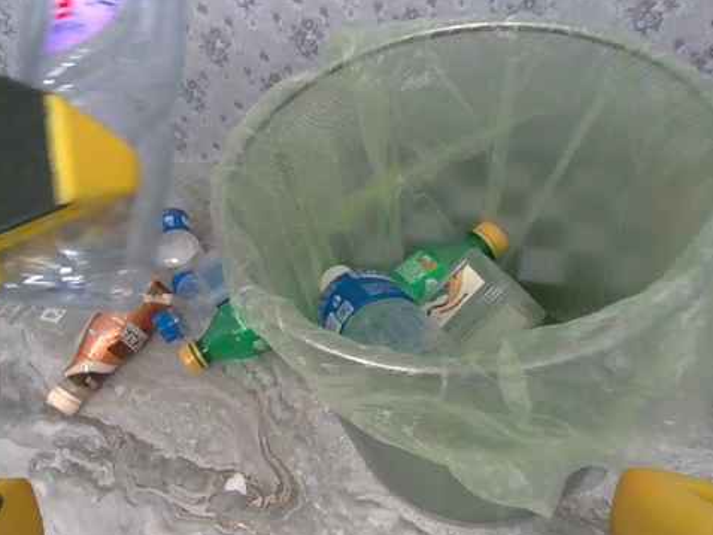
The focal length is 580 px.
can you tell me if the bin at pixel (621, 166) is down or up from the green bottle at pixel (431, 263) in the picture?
up
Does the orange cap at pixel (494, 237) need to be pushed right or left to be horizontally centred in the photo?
left
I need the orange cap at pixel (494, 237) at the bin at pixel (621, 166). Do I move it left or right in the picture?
right
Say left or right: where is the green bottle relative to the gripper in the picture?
right
